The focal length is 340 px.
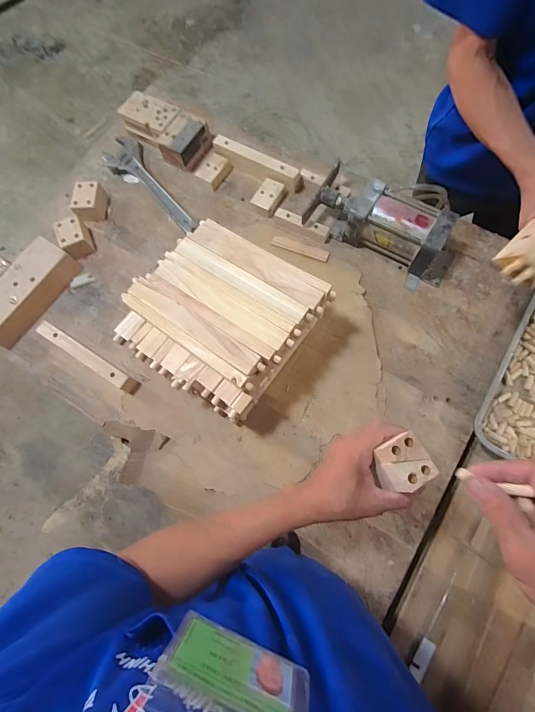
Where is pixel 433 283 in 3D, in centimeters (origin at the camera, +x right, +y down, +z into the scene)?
(34.2, -15.0, 71.0)

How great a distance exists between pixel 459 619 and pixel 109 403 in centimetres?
70.1

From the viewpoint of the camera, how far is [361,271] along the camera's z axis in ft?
2.380

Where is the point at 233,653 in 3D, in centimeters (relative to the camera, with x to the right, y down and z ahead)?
(-2.4, 21.5, 24.8)

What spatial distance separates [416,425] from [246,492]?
12.92 inches

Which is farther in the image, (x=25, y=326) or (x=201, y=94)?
(x=201, y=94)

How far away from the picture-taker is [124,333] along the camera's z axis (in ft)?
1.924

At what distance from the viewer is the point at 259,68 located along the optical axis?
2.015 meters

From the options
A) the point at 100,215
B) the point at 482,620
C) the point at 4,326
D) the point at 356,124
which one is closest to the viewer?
the point at 482,620

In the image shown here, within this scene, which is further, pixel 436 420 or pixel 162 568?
pixel 436 420

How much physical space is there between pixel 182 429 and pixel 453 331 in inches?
22.06

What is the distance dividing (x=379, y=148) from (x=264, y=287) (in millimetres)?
1640

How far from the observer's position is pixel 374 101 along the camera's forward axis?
186.8 cm

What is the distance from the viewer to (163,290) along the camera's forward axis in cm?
56.1

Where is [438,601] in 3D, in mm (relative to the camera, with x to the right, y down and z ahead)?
(280, 403, 563)

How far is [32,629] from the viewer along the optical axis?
25.3cm

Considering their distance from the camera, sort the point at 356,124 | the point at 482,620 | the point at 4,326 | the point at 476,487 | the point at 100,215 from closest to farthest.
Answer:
1. the point at 476,487
2. the point at 482,620
3. the point at 4,326
4. the point at 100,215
5. the point at 356,124

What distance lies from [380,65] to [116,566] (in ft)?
8.651

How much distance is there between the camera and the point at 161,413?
2.134 feet

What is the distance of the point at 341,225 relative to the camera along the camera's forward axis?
2.507ft

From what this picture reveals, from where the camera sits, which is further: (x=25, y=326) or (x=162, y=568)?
(x=25, y=326)

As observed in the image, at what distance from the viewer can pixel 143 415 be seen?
653 mm

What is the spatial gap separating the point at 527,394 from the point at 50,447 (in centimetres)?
166.2
